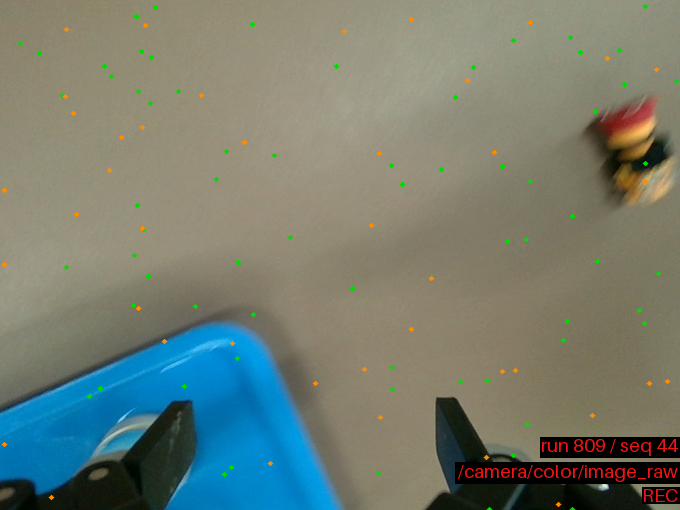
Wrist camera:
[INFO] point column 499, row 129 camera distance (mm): 323
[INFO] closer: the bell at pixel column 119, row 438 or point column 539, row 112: bell at pixel column 119, row 438
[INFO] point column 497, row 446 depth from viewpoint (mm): 359
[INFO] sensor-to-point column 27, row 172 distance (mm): 259
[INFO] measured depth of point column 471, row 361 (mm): 345
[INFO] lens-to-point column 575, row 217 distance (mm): 348
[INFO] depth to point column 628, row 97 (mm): 345
